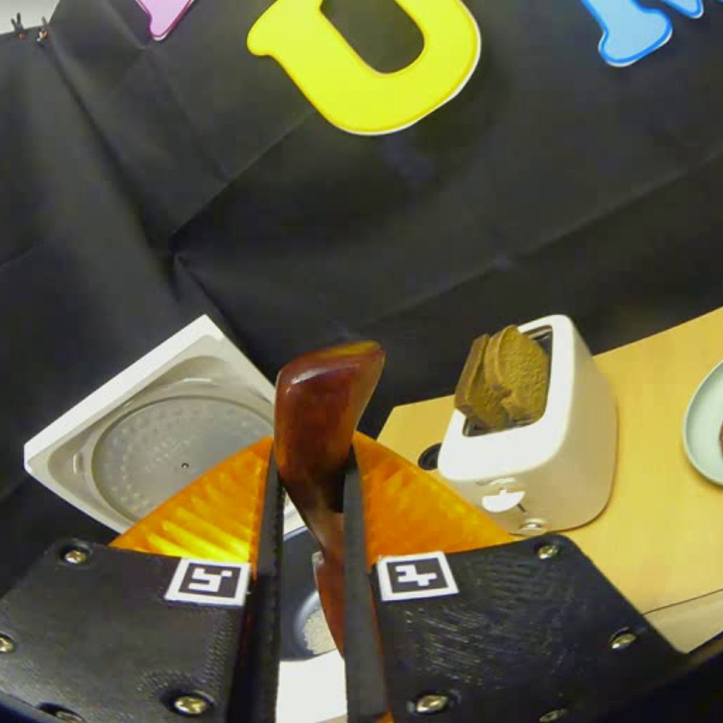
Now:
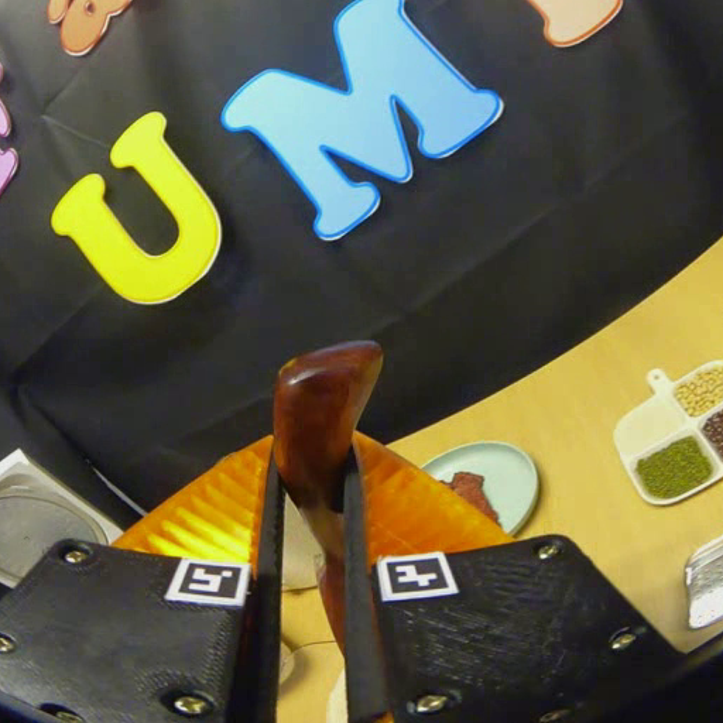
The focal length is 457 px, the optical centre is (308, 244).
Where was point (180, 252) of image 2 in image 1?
[423, 68]
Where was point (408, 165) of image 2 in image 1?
[698, 2]
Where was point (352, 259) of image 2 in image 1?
[638, 94]
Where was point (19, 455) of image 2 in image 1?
[201, 330]
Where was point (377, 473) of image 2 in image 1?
on the gripper
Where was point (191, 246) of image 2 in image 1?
[439, 61]
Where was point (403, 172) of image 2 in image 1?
[693, 8]
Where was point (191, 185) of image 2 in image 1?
out of view
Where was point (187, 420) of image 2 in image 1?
[397, 295]
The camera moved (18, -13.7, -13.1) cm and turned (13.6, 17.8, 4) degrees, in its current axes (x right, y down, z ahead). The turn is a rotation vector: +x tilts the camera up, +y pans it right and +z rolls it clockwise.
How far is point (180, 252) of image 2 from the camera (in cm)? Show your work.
In image 1: (423, 68)
Lens distortion: too large to triangulate
Depth by eye ≈ 77.0 cm
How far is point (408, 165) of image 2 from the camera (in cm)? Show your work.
In image 1: (698, 2)
Lens distortion: too large to triangulate
Depth by eye ≈ 65.6 cm
